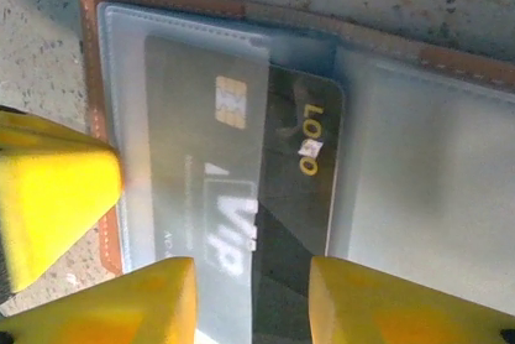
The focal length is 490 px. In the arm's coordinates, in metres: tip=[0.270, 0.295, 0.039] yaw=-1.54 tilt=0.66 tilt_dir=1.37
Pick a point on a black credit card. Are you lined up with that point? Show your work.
Black credit card: at (299, 172)
Going straight down, the gripper lands at: (299, 239)
Gap right in the picture ≈ -0.001 m
Gap up in the picture ≈ 0.016 m
Picture right, in the arm's axes = (cos(yaw), sin(yaw)) = (cos(-1.54), sin(-1.54)) = (0.031, -1.000)
Picture up, in the arm's axes = (-sin(yaw), cos(yaw)) = (1.000, 0.031)
Move = gap right * picture right + gap up * picture up = -0.001 * (0.031, -1.000) + 0.016 * (1.000, 0.031) = (0.016, 0.001) m
Goal = tip + move = (0.270, 0.295) + (0.016, 0.001) = (0.286, 0.296) m
Length of the move = sqrt(0.016^2 + 0.001^2) = 0.016 m
Lined up (within 0.02 m)? 0.016 < 0.02, so yes
